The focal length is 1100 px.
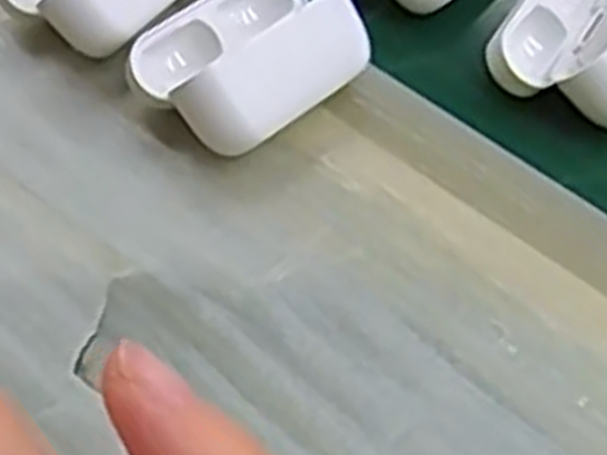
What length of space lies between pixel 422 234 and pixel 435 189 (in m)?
0.021

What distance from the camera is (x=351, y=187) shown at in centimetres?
32.4

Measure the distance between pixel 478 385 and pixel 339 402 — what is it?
36 millimetres

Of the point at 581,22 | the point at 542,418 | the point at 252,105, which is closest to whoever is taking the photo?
the point at 542,418

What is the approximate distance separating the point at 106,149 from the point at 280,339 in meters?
0.086

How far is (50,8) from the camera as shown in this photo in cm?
33.3

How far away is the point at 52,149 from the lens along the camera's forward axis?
0.330 metres

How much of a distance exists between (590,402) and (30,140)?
17.8 centimetres

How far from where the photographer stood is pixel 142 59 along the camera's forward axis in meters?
0.329

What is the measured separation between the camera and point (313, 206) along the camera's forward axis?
317 mm

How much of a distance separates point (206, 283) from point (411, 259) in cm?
5.7

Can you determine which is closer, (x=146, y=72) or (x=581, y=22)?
(x=146, y=72)

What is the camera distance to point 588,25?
1.185 ft

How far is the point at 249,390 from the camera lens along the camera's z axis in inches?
11.11

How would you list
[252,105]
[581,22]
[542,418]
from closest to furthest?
[542,418] < [252,105] < [581,22]

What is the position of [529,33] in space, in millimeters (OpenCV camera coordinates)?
(71, -62, 357)

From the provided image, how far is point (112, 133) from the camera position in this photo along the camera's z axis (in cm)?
33.5

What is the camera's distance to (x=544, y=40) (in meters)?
0.358

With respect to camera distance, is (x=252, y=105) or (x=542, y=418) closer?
(x=542, y=418)

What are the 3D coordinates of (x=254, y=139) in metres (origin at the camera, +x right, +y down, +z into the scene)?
(-0.014, -0.026, 0.318)

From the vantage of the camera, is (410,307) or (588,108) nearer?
(410,307)

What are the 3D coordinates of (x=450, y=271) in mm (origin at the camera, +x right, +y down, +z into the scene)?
(40, 12, 305)
